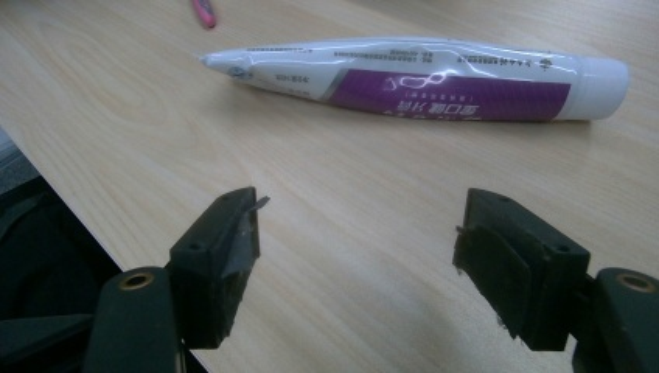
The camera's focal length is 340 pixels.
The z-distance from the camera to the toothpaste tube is 159 mm.
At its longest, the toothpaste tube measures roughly 186 mm.
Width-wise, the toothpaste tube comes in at 37 mm.
